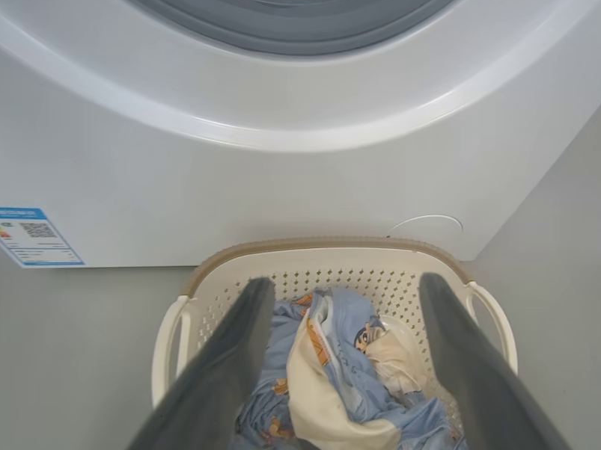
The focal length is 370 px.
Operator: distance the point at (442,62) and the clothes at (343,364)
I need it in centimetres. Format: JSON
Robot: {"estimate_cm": 28.0}
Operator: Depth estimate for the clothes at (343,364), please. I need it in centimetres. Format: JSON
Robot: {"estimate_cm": 33.8}
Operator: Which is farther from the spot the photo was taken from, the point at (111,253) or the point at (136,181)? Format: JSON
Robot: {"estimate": "point at (111,253)"}
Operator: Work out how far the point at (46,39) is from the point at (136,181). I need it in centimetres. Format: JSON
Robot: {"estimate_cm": 12.3}
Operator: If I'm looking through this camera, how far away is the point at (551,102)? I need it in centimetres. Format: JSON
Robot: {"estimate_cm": 30.2}
